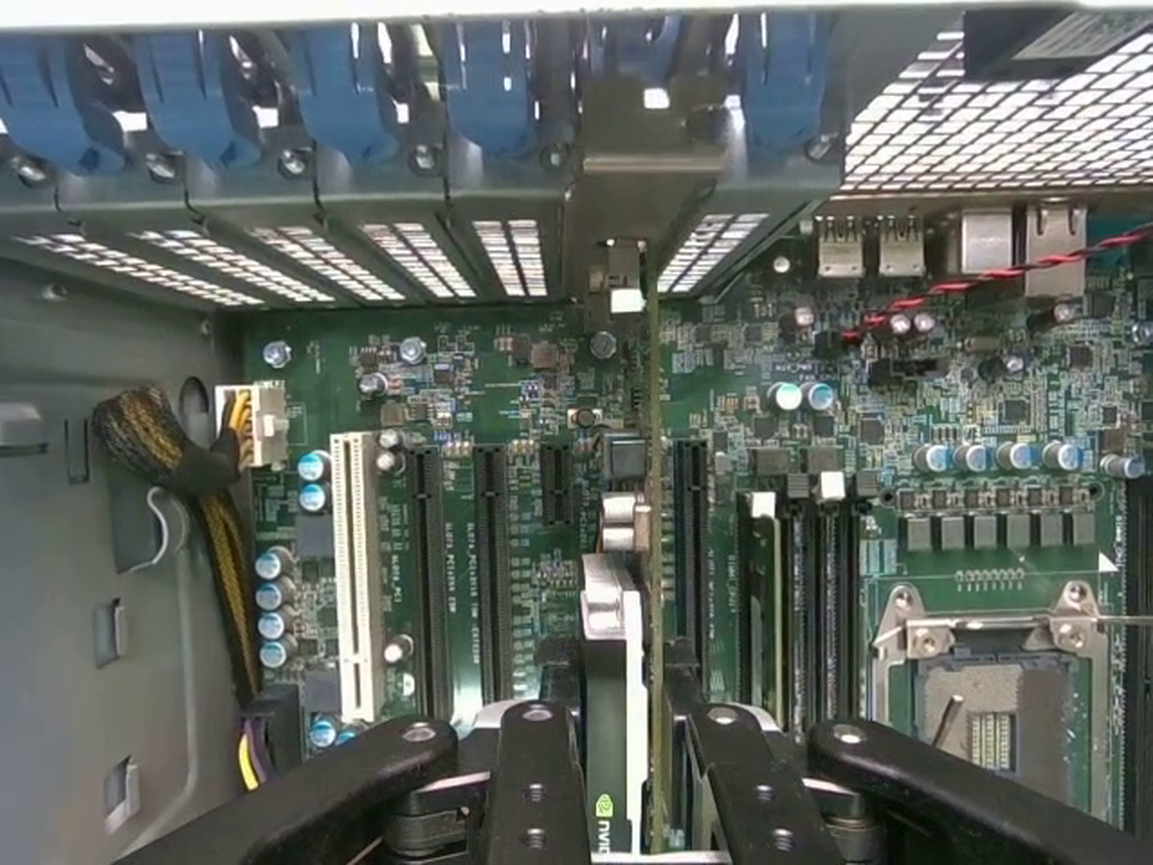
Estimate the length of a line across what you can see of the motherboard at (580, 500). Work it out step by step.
Real size ≈ 27.6 cm
Endpoints: (255, 477), (1128, 540)
Size in pixels = √((1128 - 255)² + (540 - 477)²) = 875 px
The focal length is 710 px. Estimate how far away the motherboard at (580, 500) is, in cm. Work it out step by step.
Distance from the camera = focal length · real size / size in pixels = 710 · 27.6 / 875 = 22.4 cm
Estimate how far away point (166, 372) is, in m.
0.187
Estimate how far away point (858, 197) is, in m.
0.184
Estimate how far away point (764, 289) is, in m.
0.218
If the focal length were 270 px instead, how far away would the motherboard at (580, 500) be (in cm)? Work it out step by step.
Distance from the camera = focal length · real size / size in pixels = 270 · 27.6 / 875 = 8.5 cm
